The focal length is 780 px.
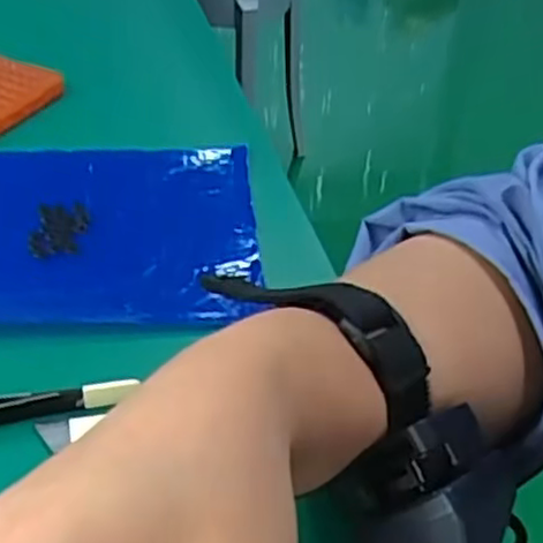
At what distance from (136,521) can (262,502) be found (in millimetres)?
31

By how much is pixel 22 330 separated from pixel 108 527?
20.3 centimetres

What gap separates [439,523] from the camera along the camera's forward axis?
0.204 m

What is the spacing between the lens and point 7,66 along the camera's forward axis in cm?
48.5

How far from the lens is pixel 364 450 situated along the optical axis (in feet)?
0.742

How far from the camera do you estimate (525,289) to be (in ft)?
0.925

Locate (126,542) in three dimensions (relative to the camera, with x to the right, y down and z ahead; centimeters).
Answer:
(-2.6, 4.9, 13.9)

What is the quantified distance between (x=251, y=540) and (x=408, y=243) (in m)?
0.181

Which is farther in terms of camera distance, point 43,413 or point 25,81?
point 25,81

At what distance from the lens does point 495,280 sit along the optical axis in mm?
290

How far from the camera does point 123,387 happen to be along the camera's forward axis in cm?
29.5

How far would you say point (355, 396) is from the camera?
0.218 m

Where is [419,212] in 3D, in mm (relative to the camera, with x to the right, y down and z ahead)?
(66, -26, 354)

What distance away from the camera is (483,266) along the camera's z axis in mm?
293

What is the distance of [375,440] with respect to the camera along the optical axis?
0.739ft

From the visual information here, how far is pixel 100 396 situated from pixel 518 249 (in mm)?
170

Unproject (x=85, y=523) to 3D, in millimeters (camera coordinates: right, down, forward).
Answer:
(-33, 45, 138)

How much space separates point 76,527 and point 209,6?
1.442 m

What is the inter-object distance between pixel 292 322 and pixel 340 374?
0.020 metres
